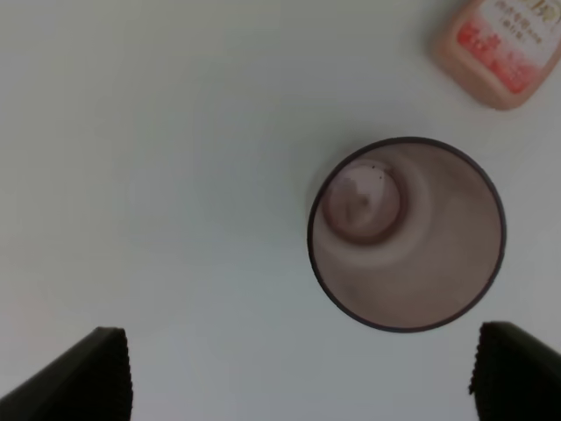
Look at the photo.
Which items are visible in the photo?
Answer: A mauve cup with a dark rim, part of a pinkish-orange object with a red and white label, and two dark gripper fingers are visible on a pale surface.
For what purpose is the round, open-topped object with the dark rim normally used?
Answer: Holding drinks.
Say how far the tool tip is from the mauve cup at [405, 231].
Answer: 16.6 cm
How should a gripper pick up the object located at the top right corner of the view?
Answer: The gripper should close gently on its opposite sides and lift it slowly, keeping clear of the neighbouring object.
